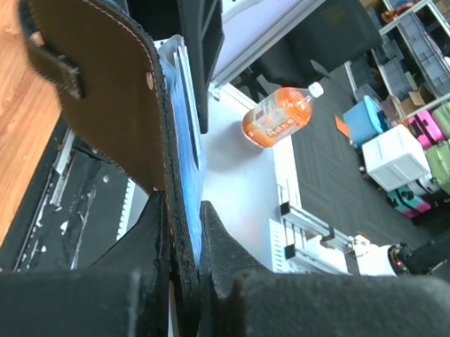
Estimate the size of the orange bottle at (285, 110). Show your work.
True span ≈ 20.9 cm
Edges: (246, 137), (322, 87)
Span in pixels = sqrt((322 - 246)^2 + (137 - 87)^2) = 91 px
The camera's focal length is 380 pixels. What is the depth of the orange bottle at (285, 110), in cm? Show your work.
Depth = focal length * true span / span in pixels = 380 * 20.9 / 91 = 87.3 cm
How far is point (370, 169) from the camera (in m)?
3.67
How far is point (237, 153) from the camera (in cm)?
89.0
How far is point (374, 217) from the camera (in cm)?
343.0
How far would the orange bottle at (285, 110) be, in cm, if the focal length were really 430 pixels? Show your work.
Depth = focal length * true span / span in pixels = 430 * 20.9 / 91 = 98.8 cm
